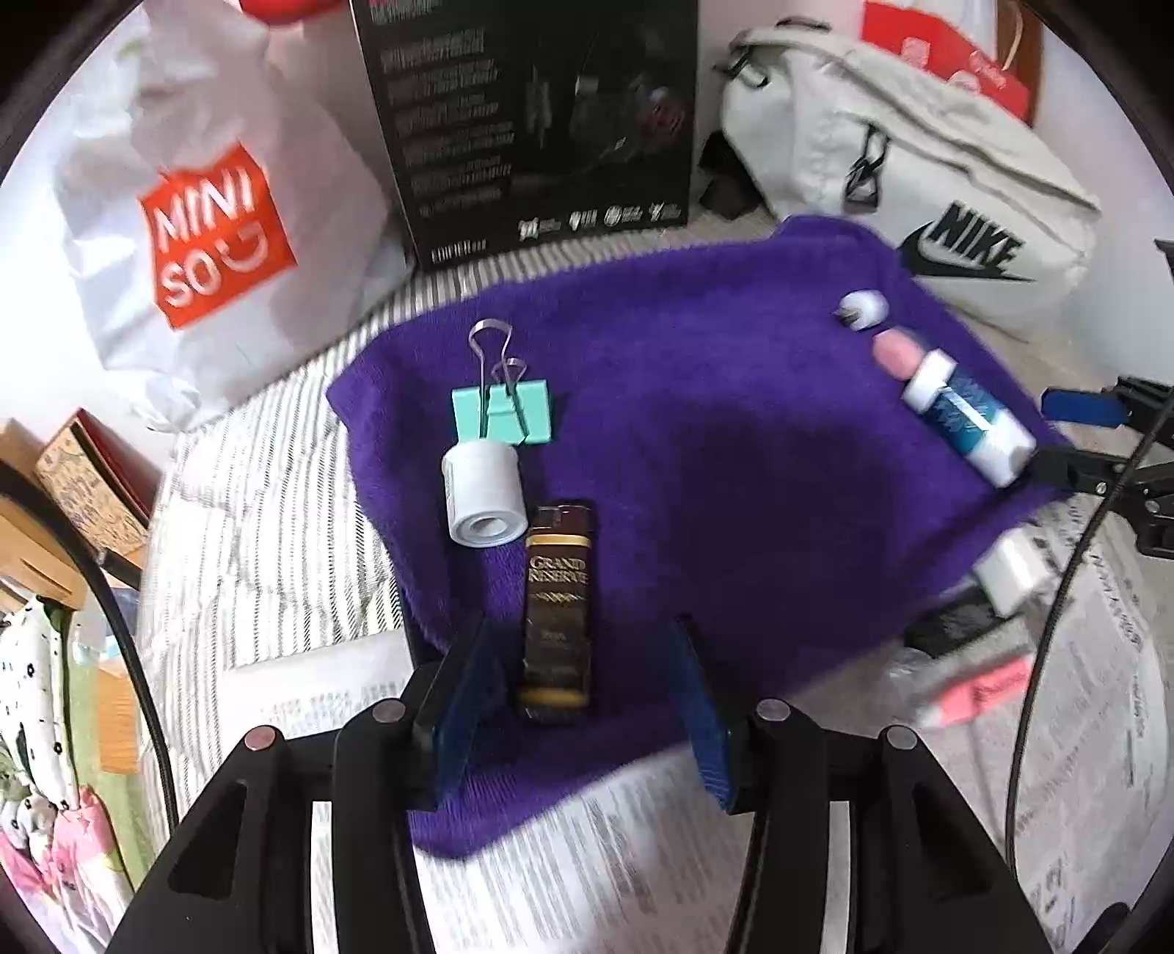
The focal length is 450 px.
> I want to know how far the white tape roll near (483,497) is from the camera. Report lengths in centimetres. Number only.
15.3
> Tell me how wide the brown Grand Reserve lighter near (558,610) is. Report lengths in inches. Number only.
0.9
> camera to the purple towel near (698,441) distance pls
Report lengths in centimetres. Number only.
19.1
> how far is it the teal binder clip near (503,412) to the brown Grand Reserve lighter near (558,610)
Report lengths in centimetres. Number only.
8.9
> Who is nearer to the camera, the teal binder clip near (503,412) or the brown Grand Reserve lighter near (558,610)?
brown Grand Reserve lighter
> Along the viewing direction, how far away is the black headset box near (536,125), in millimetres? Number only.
208
